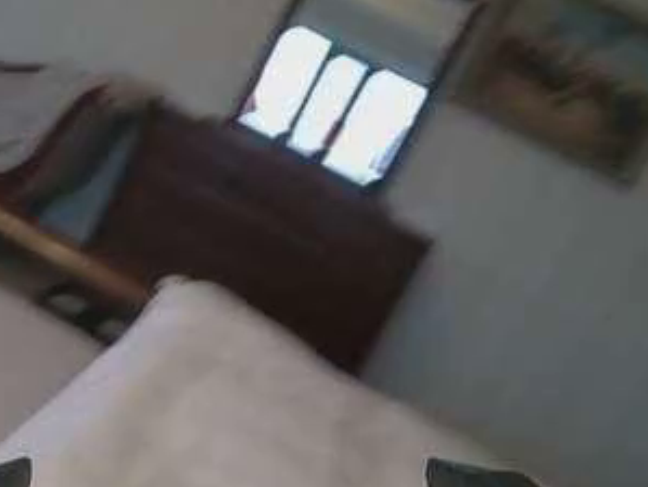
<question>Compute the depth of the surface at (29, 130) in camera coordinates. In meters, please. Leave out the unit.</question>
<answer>2.99</answer>
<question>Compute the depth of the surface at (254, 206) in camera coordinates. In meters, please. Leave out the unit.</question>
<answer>3.20</answer>
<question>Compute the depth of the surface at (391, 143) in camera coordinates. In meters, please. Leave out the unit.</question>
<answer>3.62</answer>
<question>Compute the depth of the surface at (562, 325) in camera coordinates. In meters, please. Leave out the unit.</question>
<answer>3.70</answer>
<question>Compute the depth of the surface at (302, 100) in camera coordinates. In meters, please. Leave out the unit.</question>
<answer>3.60</answer>
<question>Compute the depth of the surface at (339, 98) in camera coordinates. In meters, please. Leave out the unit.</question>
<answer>3.60</answer>
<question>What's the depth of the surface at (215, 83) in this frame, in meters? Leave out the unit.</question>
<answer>3.61</answer>
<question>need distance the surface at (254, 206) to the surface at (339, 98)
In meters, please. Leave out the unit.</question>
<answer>0.69</answer>
